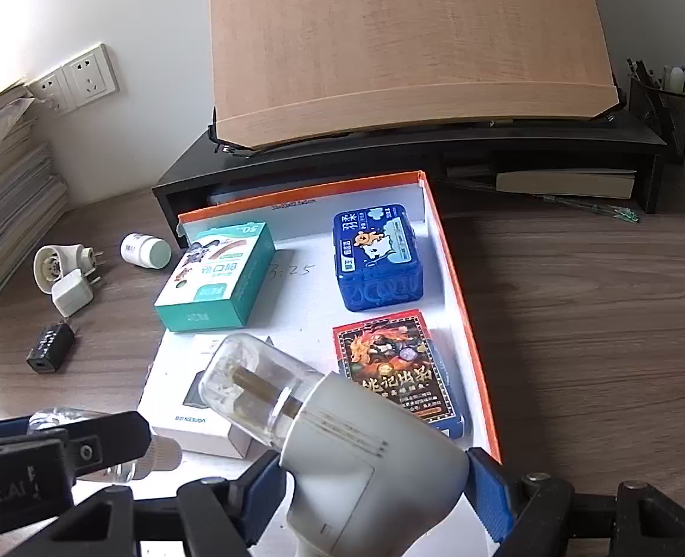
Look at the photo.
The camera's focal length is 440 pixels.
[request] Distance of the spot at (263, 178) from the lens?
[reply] 40.6 cm.
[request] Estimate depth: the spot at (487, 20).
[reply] 35.9 cm.
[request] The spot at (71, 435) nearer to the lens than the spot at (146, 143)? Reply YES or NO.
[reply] YES.
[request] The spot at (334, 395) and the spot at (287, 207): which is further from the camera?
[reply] The spot at (287, 207).
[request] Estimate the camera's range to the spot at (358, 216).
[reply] 35.5 cm.
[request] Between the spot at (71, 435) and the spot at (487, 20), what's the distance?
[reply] 44.2 cm.
